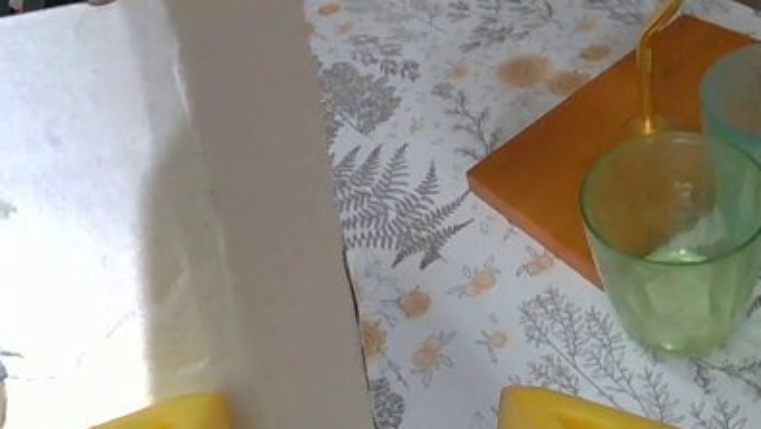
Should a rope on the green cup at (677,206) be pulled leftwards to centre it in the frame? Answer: yes
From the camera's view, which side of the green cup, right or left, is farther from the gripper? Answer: right
